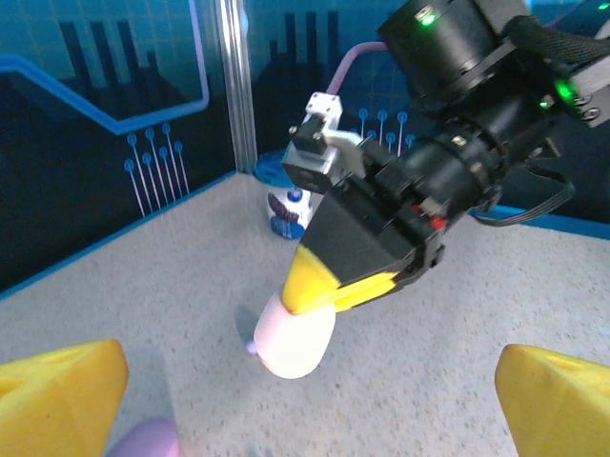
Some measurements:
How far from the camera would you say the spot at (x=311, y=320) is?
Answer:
approximately 22.1 cm
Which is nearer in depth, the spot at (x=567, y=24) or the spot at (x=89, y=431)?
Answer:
the spot at (x=89, y=431)
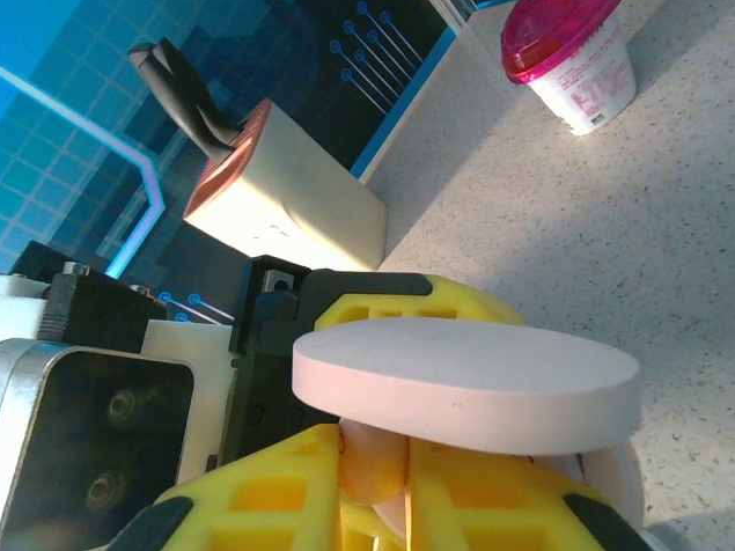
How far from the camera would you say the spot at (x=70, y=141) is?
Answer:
approximately 58.0 cm
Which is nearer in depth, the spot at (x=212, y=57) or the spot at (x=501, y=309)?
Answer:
the spot at (x=501, y=309)
